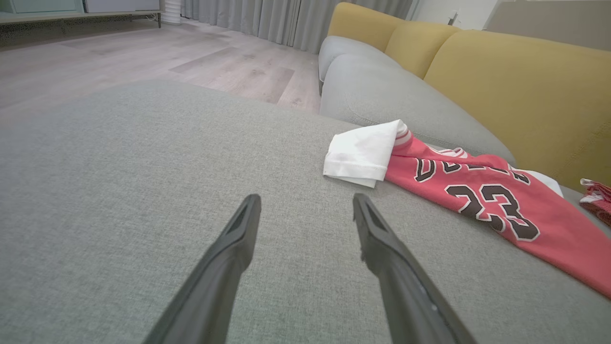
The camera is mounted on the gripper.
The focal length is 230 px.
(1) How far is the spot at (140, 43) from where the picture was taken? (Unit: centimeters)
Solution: roughly 174.9 centimeters
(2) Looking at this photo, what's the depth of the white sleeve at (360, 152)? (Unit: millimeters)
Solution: roughly 253 millimeters
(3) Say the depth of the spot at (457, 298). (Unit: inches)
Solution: roughly 7.0 inches
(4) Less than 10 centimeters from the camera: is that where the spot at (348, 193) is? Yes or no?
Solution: no
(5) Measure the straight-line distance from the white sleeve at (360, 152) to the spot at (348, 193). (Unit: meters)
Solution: roughly 0.048 meters
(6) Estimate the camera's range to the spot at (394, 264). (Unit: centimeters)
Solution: roughly 7.1 centimeters
